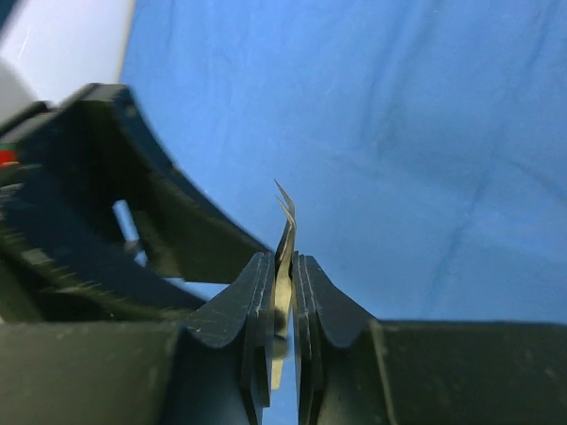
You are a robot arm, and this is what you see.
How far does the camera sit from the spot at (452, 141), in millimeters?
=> 289
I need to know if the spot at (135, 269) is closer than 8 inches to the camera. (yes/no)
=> Yes.
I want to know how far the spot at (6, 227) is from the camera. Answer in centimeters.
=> 9.7
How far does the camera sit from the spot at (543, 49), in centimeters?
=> 24.6
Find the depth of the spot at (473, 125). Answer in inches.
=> 11.0
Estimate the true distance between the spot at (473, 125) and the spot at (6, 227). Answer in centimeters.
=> 29.2
